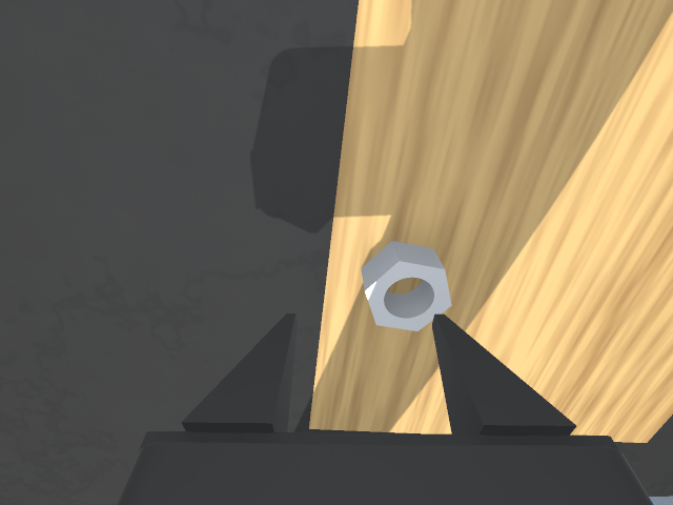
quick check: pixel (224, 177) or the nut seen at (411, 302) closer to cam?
Pixel (224, 177)
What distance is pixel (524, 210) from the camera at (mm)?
Approx. 169 millimetres
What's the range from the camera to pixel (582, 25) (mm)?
Approx. 132 millimetres
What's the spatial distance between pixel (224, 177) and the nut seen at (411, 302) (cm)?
Approx. 11.2 centimetres
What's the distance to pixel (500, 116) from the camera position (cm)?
Approx. 14.7 centimetres
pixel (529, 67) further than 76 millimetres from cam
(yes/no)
Yes
